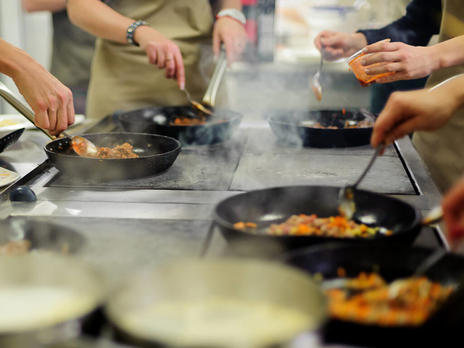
the cast iron skillet located at (316, 205) z distance from camera (centimeters) = 103.2
distant one of the point at (108, 227), the orange sauce container located at (362, 69) = orange sauce container located at (362, 69)
the point at (427, 282) depth value (centimeters) = 81.2
the point at (451, 96) camera distance (centimeters) = 95.7
the point at (447, 275) depth (centimeters) = 81.5
